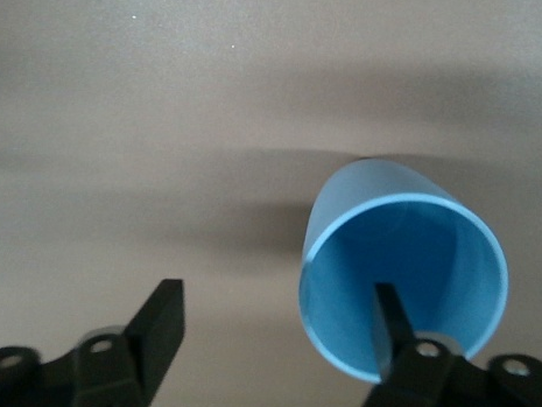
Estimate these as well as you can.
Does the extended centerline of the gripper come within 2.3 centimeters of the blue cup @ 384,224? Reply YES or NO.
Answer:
NO.
